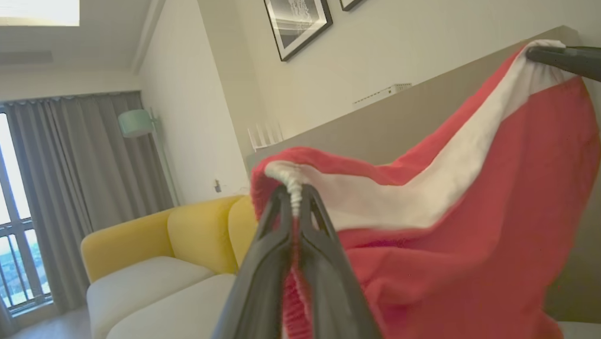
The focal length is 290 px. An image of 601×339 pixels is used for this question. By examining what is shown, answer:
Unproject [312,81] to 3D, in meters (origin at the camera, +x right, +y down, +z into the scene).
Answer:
(0.066, -0.479, 1.578)

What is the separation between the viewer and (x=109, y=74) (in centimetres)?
312.7

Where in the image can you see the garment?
(465,223)

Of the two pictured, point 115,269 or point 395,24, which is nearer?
point 395,24

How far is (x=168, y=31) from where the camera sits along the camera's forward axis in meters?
2.292

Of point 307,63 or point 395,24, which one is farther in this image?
point 307,63

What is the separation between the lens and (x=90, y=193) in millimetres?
2863

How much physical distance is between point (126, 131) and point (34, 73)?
113.5 centimetres

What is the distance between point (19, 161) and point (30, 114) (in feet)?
1.598

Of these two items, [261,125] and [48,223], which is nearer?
[261,125]

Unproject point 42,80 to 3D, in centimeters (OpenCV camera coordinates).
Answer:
(-259.2, -89.7, 274.6)

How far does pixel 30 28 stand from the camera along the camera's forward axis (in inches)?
86.48

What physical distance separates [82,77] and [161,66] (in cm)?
112.1

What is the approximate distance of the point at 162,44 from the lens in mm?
2445

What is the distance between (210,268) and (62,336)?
55.74 inches

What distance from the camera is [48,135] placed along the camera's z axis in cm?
274.0

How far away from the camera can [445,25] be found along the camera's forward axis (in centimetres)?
102.8

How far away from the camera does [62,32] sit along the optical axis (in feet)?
7.782
